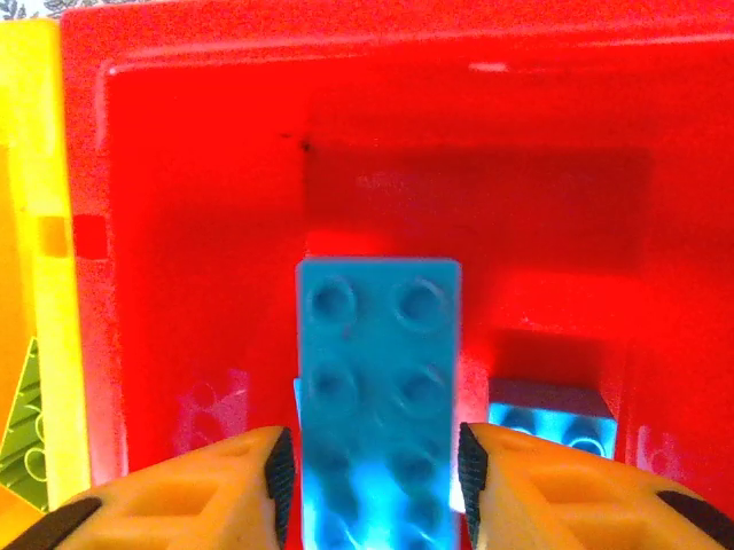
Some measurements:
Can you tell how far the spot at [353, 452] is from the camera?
8.6 centimetres
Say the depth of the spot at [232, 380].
10.1 centimetres
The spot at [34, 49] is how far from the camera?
6.9 centimetres
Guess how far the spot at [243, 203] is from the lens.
10.2 centimetres
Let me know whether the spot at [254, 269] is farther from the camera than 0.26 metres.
no
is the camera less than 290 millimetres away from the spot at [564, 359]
yes
